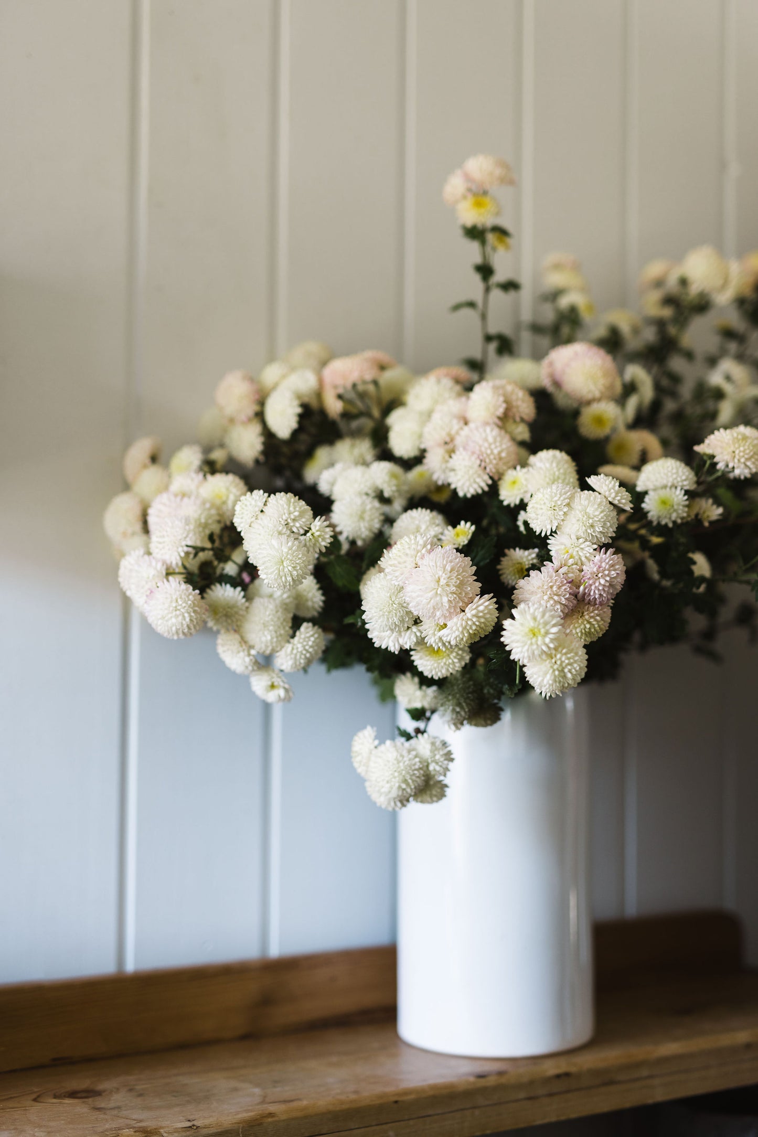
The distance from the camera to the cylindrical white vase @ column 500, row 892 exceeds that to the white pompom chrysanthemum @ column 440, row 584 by 0.175 m.
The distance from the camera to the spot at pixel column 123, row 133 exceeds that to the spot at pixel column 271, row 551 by 0.206 m.
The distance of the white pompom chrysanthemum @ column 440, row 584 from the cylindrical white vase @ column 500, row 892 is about 0.277 m.
